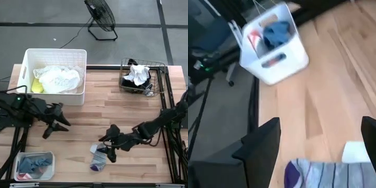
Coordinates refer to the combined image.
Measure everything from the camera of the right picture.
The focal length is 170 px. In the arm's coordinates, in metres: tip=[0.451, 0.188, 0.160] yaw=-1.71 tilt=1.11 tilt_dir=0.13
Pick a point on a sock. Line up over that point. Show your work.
Sock: pixel (320, 175)
Going straight down, the gripper lands at: (375, 176)
Offset right in the picture ~ -0.069 m
Offset up in the picture ~ 0.005 m
Picture right, in the arm's axes = (cos(yaw), sin(yaw)) = (cos(-1.71), sin(-1.71)) = (-0.139, -0.990)
Picture up, in the arm's axes = (-sin(yaw), cos(yaw)) = (0.990, -0.139)
Move = offset right * picture right + offset up * picture up = -0.069 * (-0.139, -0.990) + 0.005 * (0.990, -0.139) = (0.015, 0.068) m
Goal = tip + move = (0.451, 0.188) + (0.015, 0.068) = (0.466, 0.256) m
Distance to move = sqrt(0.015**2 + 0.068**2) = 0.070 m
Lined up already (within 0.02 m)? 0.070 >= 0.02, so no
